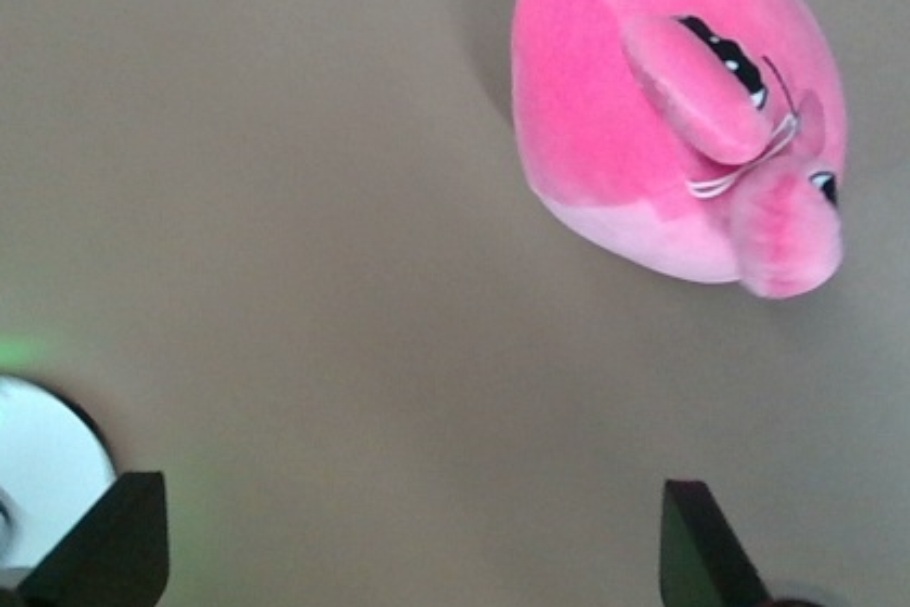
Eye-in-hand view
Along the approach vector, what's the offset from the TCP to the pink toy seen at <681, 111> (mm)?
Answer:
Around 118 millimetres
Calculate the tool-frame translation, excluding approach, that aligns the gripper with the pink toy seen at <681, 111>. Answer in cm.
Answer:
Right: 8.0 centimetres, then up: 8.5 centimetres
